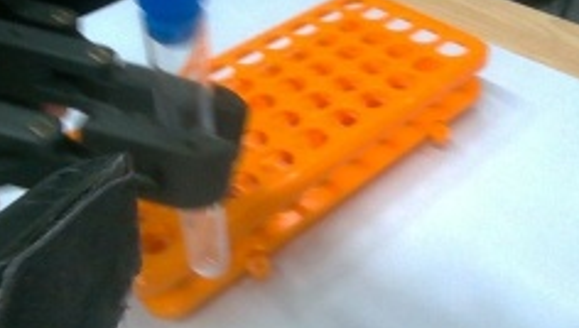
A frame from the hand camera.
Operator: Is the distance from the camera to the held tube at column 182, row 99 greater than the distance to the orange rack at column 354, row 99? Write 1 for yes and 0 for no.
Robot: 0
Operator: Of the surface at column 148, row 123 and the surface at column 325, row 297, which one is farther from the camera?
Robot: The surface at column 325, row 297
Operator: How much depth separates the surface at column 418, row 96 from the surface at column 226, row 67? Measure in millimetres.
Robot: 50 mm
Operator: In this picture, how far from the camera is the surface at column 567, row 238? Measure in millimetres.
Robot: 265 mm
Operator: distance camera the surface at column 325, row 57
Measure in millimetres.
Robot: 327 mm
